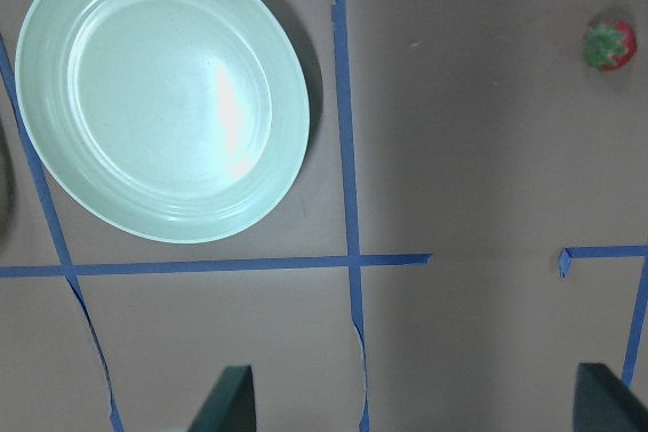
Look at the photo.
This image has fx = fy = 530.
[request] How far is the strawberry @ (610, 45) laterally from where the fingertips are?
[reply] Right by 13.2 cm.
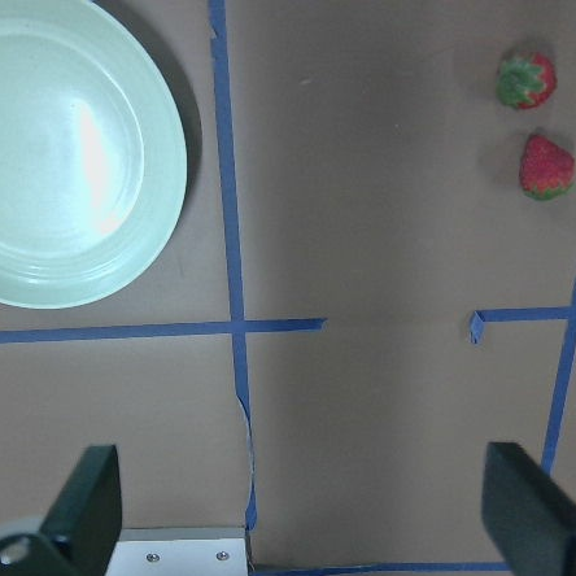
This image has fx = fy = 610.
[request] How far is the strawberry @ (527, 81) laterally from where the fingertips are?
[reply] Right by 13.4 cm.
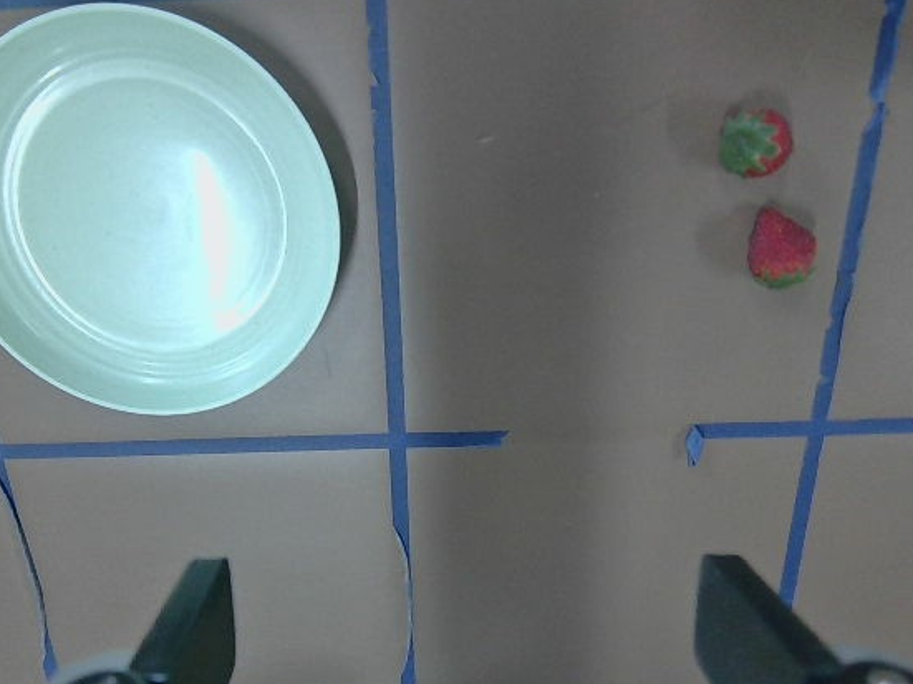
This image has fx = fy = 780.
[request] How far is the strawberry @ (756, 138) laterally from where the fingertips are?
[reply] Right by 14.2 cm.
